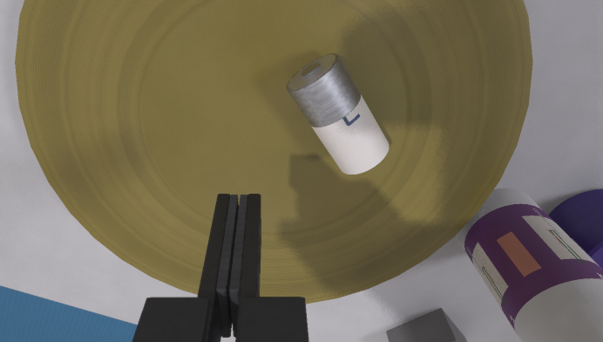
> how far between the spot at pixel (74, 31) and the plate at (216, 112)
6.8 cm.
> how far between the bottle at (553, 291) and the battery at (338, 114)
11.7 cm.
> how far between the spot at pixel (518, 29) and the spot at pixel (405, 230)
11.2 cm.
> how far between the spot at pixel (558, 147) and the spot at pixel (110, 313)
30.2 cm.
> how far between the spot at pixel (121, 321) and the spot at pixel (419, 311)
180.6 cm.
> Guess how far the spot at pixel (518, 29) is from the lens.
15.4 cm.
